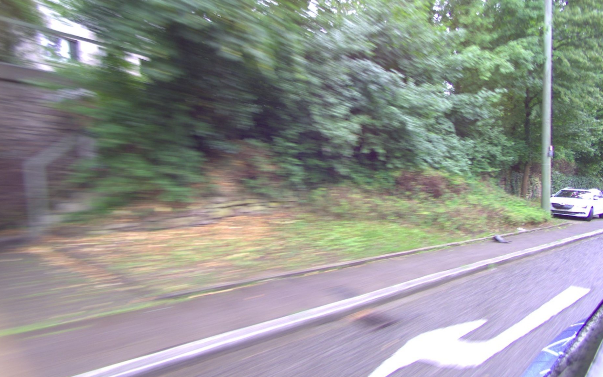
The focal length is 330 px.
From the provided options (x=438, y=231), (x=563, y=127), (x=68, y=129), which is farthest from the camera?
(x=563, y=127)

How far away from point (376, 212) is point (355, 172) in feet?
4.09

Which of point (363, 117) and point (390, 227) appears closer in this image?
point (390, 227)

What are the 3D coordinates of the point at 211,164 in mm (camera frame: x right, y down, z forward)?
(-2104, -541, 7492)

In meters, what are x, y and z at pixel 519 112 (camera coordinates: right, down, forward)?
(11.98, -4.02, 18.25)

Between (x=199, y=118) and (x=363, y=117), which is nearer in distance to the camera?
(x=199, y=118)

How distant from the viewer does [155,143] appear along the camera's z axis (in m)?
6.22

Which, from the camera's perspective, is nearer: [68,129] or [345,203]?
[68,129]

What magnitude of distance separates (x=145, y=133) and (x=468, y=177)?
10761mm

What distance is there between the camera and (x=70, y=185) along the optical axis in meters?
7.35

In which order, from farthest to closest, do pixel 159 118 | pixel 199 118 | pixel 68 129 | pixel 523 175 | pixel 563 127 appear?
pixel 523 175, pixel 563 127, pixel 68 129, pixel 199 118, pixel 159 118

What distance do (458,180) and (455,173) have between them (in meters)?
0.43

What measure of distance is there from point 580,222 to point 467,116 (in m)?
6.84

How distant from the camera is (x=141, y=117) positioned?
6.12 m

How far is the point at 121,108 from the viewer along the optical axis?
5593 millimetres

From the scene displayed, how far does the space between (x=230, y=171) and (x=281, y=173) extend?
145cm

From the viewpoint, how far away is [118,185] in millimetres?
6179

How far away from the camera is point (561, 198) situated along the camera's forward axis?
16.2 m

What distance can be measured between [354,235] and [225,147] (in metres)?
3.44

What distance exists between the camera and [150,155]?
6479 millimetres

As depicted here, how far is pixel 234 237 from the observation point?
6.24m

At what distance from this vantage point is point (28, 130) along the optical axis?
22.2 feet

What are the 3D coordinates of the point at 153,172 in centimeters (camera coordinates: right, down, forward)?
(-281, -30, 612)
